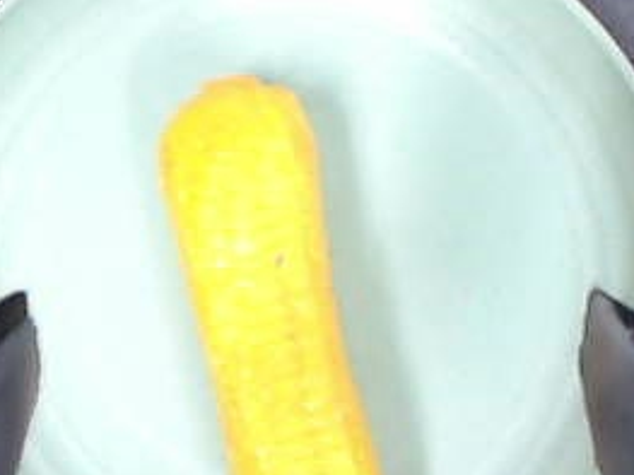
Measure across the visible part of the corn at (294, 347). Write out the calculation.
Actual size ≈ 3.1 cm
Opposite edges: (210, 364), (341, 338)
Apparent size = √((341 − 210)² + (364 − 338)²) = 134 px
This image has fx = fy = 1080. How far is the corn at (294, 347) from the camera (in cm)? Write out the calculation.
Depth = focal length × actual size / apparent size = 1080 × 3.1 / 134 = 25.0 cm
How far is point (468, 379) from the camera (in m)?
0.28
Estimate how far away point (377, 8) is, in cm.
30.1
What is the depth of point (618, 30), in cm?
30.9
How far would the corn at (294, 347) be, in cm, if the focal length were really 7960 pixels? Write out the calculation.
Depth = focal length × actual size / apparent size = 7960 × 3.1 / 134 = 184.1 cm
